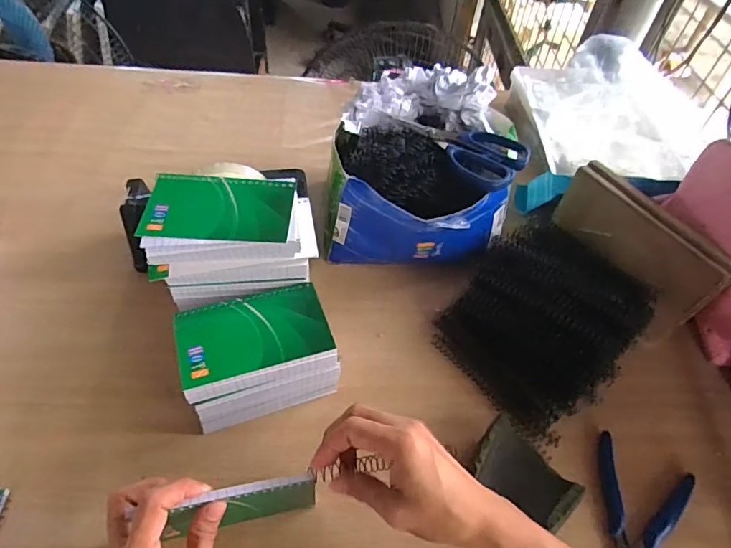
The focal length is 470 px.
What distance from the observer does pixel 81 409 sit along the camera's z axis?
44.4 cm

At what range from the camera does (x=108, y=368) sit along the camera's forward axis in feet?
1.567

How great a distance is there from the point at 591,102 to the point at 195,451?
0.782 m

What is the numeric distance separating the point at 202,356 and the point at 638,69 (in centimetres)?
85.3

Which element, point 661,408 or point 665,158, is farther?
point 665,158

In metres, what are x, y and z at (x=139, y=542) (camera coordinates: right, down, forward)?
(-0.144, 0.172, 0.299)

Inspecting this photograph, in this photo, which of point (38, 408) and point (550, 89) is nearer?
point (38, 408)

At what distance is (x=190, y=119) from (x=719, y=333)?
79.5cm

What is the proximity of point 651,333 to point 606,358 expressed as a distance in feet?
0.337

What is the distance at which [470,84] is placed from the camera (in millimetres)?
551

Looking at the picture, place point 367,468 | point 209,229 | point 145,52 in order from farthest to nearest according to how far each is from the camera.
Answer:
point 145,52, point 209,229, point 367,468

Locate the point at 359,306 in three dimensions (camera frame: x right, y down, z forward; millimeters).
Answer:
(-7, 38, 541)

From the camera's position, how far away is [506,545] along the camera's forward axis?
30.0 cm

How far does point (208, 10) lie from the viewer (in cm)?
211.8

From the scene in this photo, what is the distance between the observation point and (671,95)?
31.07 inches

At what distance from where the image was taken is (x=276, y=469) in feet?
1.397

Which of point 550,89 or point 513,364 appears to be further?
point 550,89

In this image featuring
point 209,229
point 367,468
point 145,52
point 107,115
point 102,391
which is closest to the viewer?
point 367,468

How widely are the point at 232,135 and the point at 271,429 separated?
19.27 inches

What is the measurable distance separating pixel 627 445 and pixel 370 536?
264 millimetres

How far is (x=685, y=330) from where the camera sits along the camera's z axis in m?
0.557

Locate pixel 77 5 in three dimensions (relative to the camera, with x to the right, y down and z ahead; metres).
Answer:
(-1.359, -1.265, 2.204)

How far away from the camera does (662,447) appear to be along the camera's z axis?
1.523 ft
